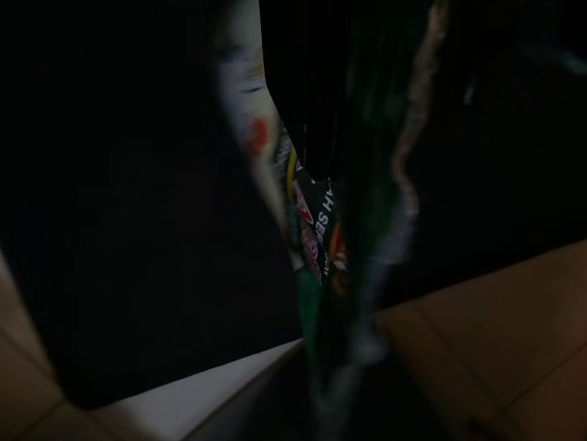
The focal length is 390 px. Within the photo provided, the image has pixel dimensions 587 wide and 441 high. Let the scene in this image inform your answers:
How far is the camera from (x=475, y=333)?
75.6 cm

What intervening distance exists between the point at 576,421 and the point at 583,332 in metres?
0.194

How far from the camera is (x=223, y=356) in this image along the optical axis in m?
0.690

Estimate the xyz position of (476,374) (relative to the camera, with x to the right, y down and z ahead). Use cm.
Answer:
(37.2, 31.2, 76.9)

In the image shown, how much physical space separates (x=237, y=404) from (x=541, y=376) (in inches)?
24.52

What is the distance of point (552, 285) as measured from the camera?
75.5 cm

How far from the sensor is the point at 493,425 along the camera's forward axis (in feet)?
2.577

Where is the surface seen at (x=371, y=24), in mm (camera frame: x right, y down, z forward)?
(12, -31, 61)

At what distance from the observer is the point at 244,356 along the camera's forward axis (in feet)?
2.271

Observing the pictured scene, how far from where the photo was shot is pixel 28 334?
65.9 centimetres

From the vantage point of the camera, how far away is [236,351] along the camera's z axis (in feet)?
2.262

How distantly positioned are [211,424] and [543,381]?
678 millimetres

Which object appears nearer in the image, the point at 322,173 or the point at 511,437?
the point at 322,173

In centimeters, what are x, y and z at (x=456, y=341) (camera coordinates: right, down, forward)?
(32.3, 23.9, 75.4)

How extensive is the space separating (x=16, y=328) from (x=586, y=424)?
3.717 ft

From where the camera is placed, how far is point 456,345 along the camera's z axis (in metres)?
0.756

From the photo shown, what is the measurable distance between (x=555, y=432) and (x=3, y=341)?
1089 mm

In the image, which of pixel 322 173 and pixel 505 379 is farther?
pixel 505 379

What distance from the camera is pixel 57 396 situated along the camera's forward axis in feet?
2.246

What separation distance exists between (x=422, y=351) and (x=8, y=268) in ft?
2.468
